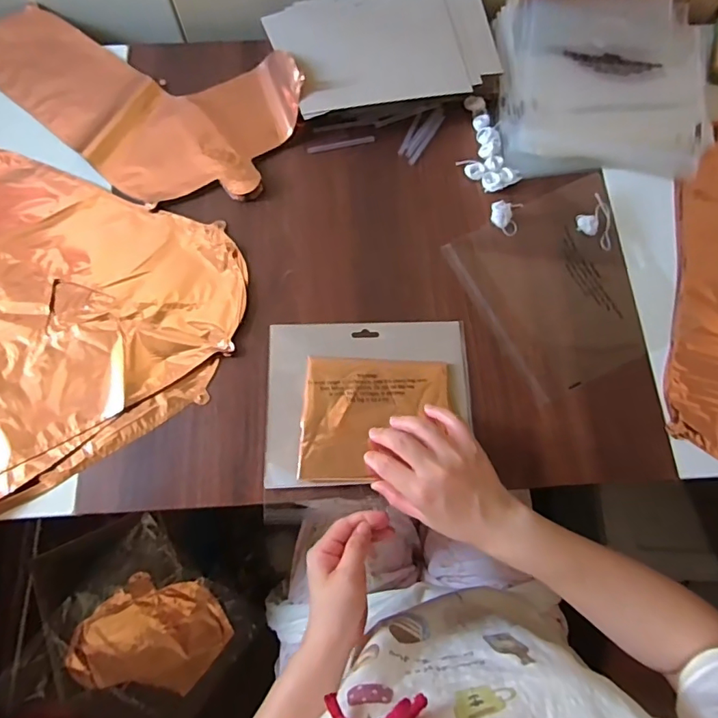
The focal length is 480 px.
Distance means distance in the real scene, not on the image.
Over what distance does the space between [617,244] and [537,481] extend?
0.934 ft

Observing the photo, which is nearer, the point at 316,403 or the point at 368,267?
the point at 316,403

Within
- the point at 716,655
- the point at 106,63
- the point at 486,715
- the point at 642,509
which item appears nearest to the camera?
the point at 486,715

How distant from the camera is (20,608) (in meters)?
1.12

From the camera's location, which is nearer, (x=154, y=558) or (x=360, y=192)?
(x=360, y=192)

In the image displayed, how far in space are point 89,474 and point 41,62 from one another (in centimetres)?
52.8

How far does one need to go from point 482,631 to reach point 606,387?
0.26 meters

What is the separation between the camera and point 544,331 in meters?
0.49

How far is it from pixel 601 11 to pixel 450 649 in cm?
73.7

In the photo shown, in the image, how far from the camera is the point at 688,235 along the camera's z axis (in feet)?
1.82

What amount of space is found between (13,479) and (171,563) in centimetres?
46.9

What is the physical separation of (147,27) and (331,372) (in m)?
0.87

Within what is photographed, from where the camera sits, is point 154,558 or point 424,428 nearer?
point 424,428

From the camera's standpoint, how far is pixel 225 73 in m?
0.61

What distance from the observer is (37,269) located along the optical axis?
0.52 m

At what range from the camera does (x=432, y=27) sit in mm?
596

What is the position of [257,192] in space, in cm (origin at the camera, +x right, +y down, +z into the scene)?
(-11.3, -18.5, 54.5)

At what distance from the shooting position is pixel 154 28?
936 mm

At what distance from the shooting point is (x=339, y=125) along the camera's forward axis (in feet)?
1.91

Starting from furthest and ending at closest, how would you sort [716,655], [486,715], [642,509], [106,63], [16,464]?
[642,509], [106,63], [16,464], [716,655], [486,715]

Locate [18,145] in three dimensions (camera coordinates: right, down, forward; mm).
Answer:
(-397, -248, 576)

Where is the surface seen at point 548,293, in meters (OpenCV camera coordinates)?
(0.201, -0.068, 0.511)

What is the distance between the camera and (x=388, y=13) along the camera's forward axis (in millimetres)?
606
